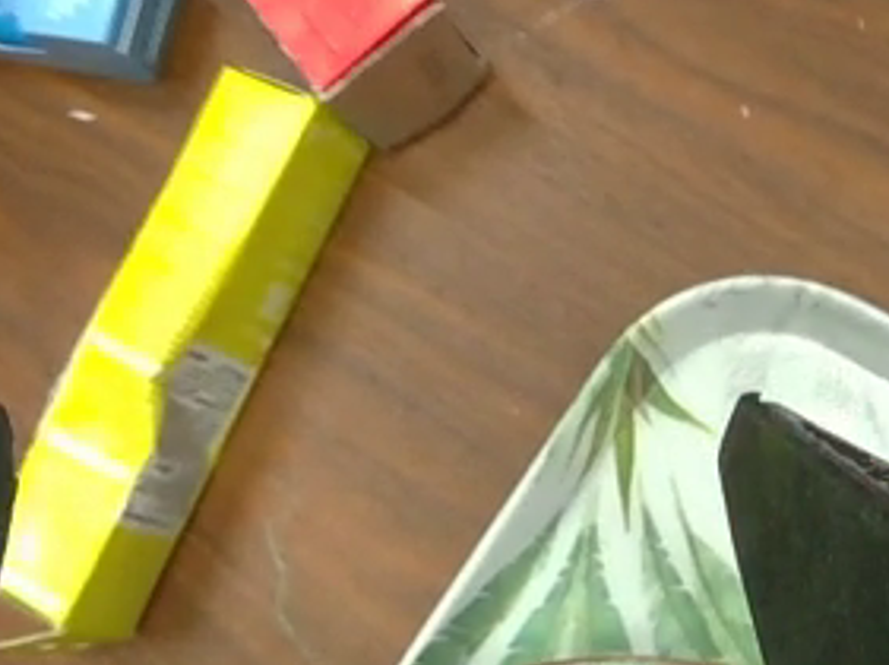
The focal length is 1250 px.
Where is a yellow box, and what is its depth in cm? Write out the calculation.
Position in the image: (166, 365)
Edges: (84, 336), (234, 410)
Size in pixels = √((234 − 84)² + (410 − 336)²) = 167 px
Physical size ≈ 4.8 cm
Distance = focal length × physical size / size in pixels = 1250 × 4.8 / 167 = 35.9 cm
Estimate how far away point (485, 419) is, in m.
0.34
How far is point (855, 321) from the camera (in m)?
0.30
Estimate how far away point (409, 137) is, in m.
0.37
